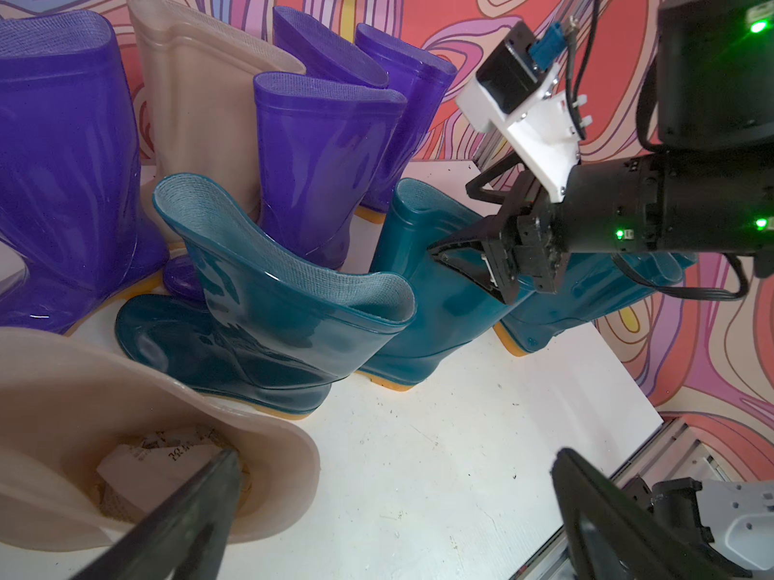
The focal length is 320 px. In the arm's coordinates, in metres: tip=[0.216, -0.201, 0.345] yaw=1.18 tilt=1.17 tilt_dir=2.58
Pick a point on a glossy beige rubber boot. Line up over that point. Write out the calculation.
Glossy beige rubber boot: at (202, 59)
Going straight down, the gripper lands at: (278, 535)
Error right in the image: about -0.169 m
Error up in the image: about 0.338 m
Image right, in the arm's axes = (cos(yaw), sin(yaw)) = (cos(1.18), sin(1.18)) = (0.381, 0.925)
Image up, in the arm's axes = (-sin(yaw), cos(yaw)) = (-0.925, 0.381)
Move = error right * image right + error up * image up = -0.169 * (0.381, 0.925) + 0.338 * (-0.925, 0.381) = (-0.377, -0.028) m
Target = tip + move = (0.216, -0.201) + (-0.377, -0.028) = (-0.161, -0.229) m
Distance to move = sqrt((-0.377)^2 + (-0.028)^2) = 0.378 m
Lined up before the move (within 0.02 m)? 0.378 >= 0.02, so no
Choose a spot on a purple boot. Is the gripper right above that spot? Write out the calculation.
Purple boot: at (34, 153)
Going straight down, the gripper lands at: (278, 535)
Error right in the image: about -0.236 m
Error up in the image: about 0.199 m
Image right, in the arm's axes = (cos(yaw), sin(yaw)) = (cos(1.18), sin(1.18)) = (0.381, 0.925)
Image up, in the arm's axes = (-sin(yaw), cos(yaw)) = (-0.925, 0.381)
Move = error right * image right + error up * image up = -0.236 * (0.381, 0.925) + 0.199 * (-0.925, 0.381) = (-0.274, -0.142) m
Target = tip + move = (0.216, -0.201) + (-0.274, -0.142) = (-0.058, -0.343) m
Distance to move = sqrt((-0.274)^2 + (-0.142)^2) = 0.309 m
Lined up (within 0.02 m)? 0.309 >= 0.02, so no
